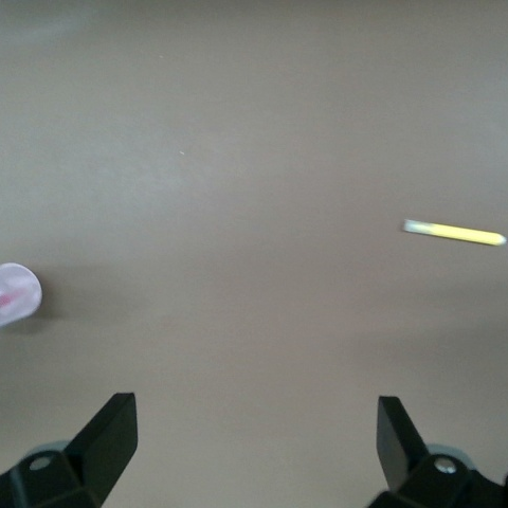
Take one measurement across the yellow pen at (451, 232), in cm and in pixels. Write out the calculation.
Actual size ~ 14.3 cm
Edges: (402, 224), (506, 241)
Size in pixels = sqrt((506 - 402)**2 + (241 - 224)**2) = 105 px
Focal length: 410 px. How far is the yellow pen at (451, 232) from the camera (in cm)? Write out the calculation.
Depth = focal length * actual size / size in pixels = 410 * 14.3 / 105 = 55.8 cm
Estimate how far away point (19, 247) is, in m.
0.600
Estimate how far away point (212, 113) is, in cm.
56.3
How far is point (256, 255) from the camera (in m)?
0.582
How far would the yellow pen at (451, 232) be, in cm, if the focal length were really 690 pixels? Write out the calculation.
Depth = focal length * actual size / size in pixels = 690 * 14.3 / 105 = 94.0 cm
